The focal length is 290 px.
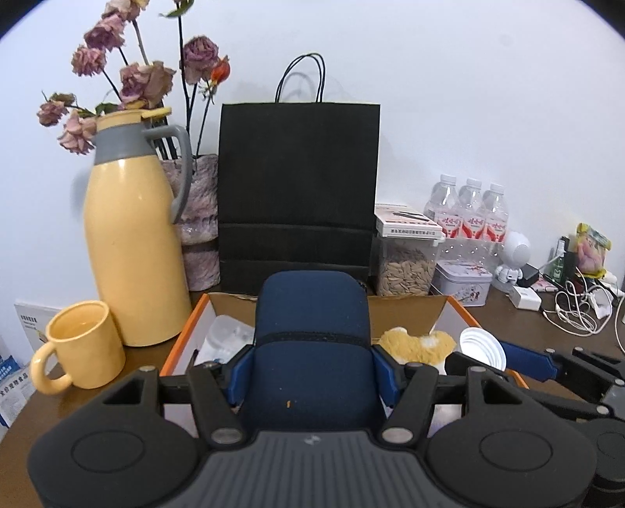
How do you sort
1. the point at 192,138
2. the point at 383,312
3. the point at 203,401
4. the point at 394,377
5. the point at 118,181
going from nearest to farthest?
the point at 203,401 → the point at 394,377 → the point at 118,181 → the point at 383,312 → the point at 192,138

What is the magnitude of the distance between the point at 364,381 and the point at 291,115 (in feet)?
1.344

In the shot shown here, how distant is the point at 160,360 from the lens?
333 millimetres

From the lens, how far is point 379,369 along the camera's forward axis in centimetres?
12.1

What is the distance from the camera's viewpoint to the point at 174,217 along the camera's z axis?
32.7 centimetres

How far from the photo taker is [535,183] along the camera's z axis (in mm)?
515

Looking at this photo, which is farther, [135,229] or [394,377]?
[135,229]

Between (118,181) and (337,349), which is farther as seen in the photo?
(118,181)

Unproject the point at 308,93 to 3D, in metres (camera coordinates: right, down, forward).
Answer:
(-0.008, -0.355, 0.462)

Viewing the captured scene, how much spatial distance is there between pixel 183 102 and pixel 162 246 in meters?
0.340

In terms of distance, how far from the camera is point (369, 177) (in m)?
0.416

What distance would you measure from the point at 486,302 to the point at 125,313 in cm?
62.3

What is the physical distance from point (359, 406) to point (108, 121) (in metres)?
0.390

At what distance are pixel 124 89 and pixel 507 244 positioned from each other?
75.8 cm

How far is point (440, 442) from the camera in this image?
54 mm

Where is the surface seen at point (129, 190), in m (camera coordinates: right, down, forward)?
(-0.220, -0.110, 0.284)

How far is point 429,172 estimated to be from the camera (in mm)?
524

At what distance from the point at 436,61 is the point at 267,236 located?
49.5 centimetres

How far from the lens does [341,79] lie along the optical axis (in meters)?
0.449

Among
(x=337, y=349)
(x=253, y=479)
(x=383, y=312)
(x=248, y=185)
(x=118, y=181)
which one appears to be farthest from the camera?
(x=248, y=185)

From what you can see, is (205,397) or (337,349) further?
(337,349)

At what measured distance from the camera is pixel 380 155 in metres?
0.513

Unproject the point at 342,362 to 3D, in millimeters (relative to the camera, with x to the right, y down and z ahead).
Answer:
(13, 35, 123)
